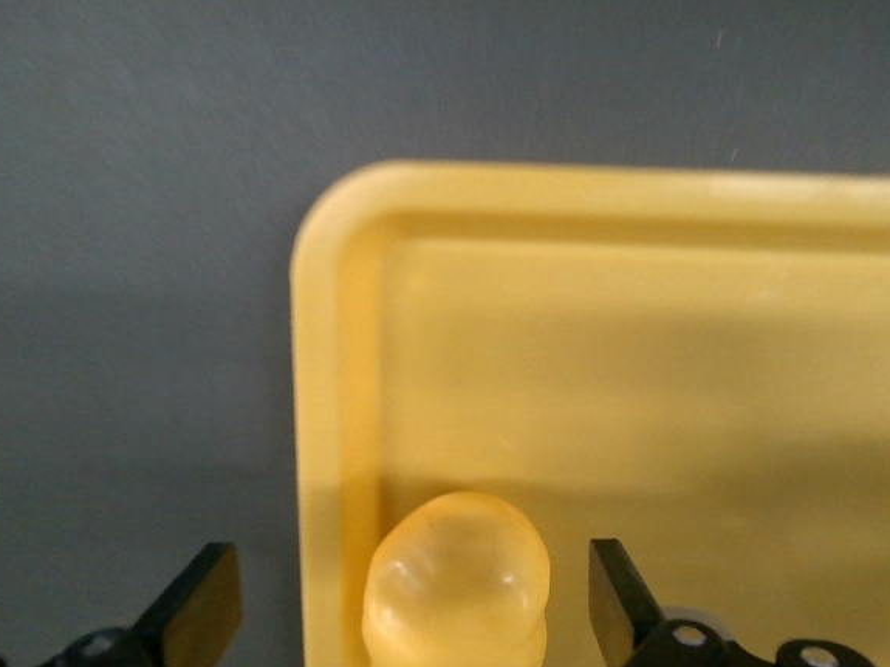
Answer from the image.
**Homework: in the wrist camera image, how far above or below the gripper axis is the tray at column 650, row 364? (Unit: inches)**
up by 2.1 inches

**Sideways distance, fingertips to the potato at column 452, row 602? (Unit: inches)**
right by 0.4 inches

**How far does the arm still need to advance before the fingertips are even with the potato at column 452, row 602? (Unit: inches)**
0.9 inches

